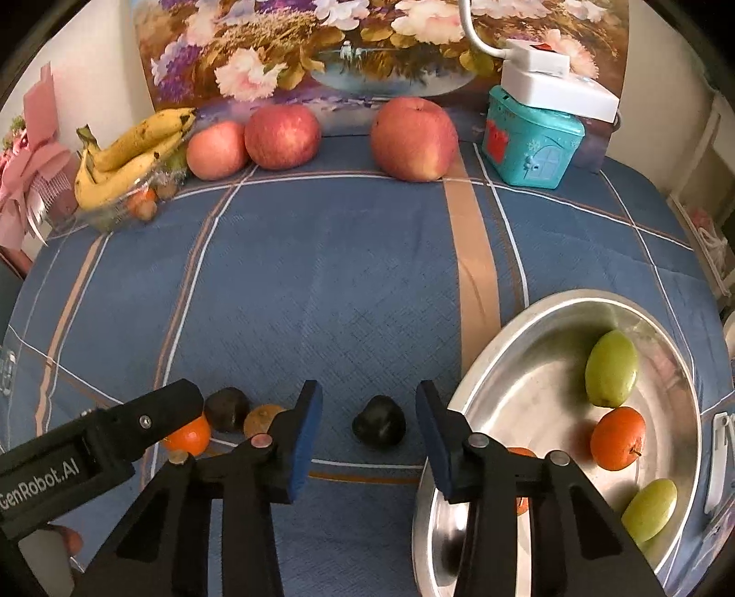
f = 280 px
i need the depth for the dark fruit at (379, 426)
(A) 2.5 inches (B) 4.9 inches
(B)
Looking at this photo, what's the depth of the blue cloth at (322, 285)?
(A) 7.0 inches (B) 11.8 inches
(A)
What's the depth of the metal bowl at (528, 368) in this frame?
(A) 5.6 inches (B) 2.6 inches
(A)
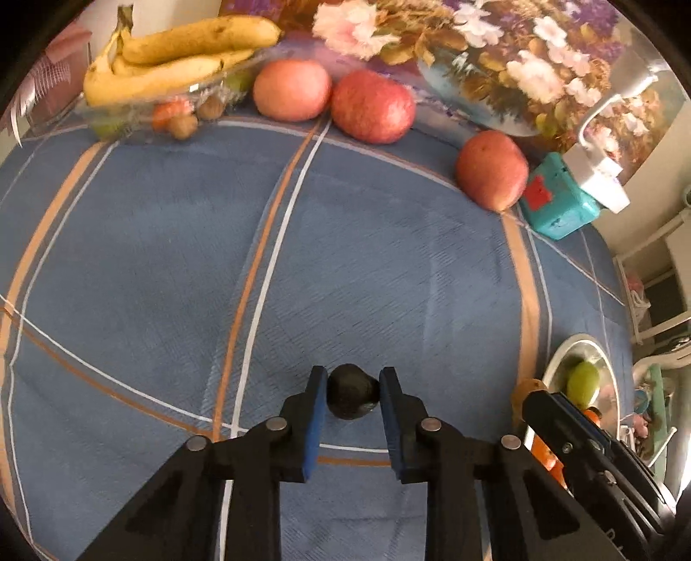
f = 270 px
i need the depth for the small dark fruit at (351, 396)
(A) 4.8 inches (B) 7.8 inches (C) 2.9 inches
(A)
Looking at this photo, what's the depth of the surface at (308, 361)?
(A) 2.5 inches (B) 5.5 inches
(B)
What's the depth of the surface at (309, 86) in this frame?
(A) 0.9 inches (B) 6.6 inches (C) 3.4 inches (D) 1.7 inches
(B)
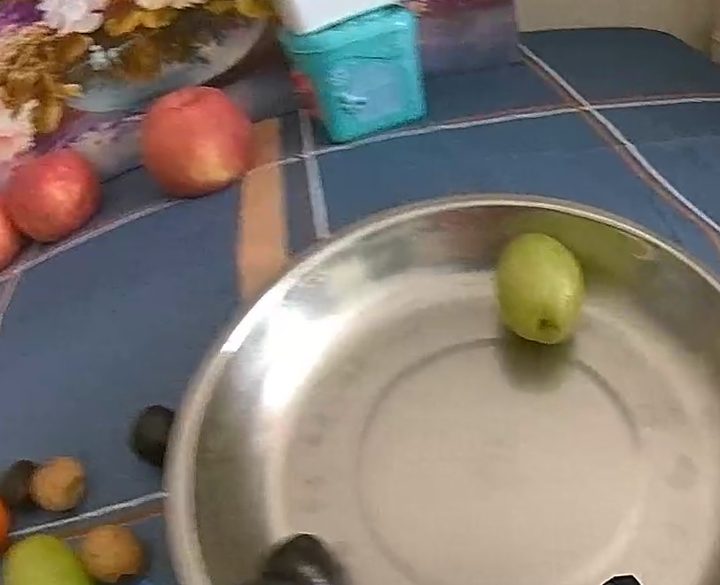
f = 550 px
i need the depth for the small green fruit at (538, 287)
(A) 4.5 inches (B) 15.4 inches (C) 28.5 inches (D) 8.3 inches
(D)
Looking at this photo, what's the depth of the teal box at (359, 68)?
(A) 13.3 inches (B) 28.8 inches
(A)
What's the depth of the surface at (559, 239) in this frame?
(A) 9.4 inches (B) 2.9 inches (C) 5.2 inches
(A)
